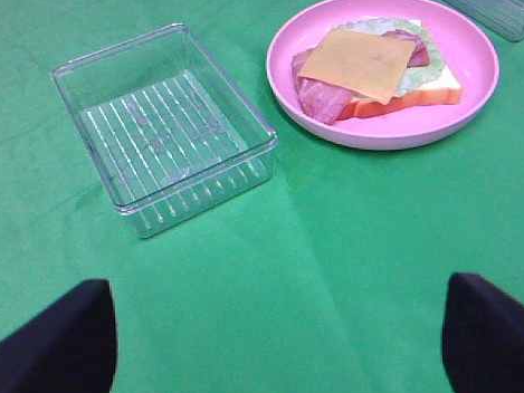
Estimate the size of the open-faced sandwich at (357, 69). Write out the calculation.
Real size ≈ 13.9 cm
Endpoints: (294, 80), (442, 56)
Size in the image = √((442 − 294)² + (80 − 56)²) = 150 px
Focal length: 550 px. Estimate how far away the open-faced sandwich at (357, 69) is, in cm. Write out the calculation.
Distance = focal length × real size / size in the image = 550 × 13.9 / 150 = 51.0 cm
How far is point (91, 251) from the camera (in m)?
0.426
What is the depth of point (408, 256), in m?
0.408
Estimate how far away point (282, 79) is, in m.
0.521
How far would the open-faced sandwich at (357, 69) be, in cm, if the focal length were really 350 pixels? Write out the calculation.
Distance = focal length × real size / size in the image = 350 × 13.9 / 150 = 32.4 cm
